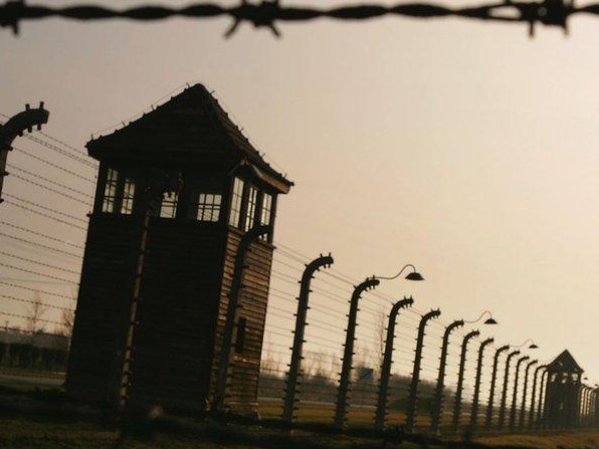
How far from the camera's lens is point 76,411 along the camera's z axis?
3.63 m

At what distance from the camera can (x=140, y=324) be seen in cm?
2399

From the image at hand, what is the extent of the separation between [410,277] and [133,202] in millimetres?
7707

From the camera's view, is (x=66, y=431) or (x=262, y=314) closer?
(x=66, y=431)

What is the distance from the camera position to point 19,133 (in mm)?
12146

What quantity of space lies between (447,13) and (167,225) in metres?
21.6

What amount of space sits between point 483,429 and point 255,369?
491 inches

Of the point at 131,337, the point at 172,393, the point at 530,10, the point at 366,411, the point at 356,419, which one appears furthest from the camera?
the point at 366,411

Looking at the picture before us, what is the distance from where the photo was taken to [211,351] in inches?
903

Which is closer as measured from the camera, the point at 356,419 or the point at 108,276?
the point at 108,276

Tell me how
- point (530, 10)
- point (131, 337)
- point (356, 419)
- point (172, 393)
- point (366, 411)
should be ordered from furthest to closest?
1. point (366, 411)
2. point (356, 419)
3. point (172, 393)
4. point (131, 337)
5. point (530, 10)

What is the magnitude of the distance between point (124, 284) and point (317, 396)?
42406 millimetres

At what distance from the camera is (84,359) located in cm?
2400

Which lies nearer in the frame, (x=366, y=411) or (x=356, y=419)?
(x=356, y=419)

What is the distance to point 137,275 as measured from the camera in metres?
13.9

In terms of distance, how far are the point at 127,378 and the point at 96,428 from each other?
1299 millimetres

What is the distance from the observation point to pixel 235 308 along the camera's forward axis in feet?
52.8

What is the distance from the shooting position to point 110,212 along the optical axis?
971 inches

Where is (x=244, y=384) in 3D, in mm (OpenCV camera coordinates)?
(-1463, 4300, 25276)

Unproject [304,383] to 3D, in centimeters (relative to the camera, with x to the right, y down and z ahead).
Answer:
(9, 291, 1711)

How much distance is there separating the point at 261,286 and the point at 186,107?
18.1 feet

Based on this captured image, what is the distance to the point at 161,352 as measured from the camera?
23373 mm

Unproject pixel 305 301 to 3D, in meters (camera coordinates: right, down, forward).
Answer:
(0.10, 1.41, 16.98)
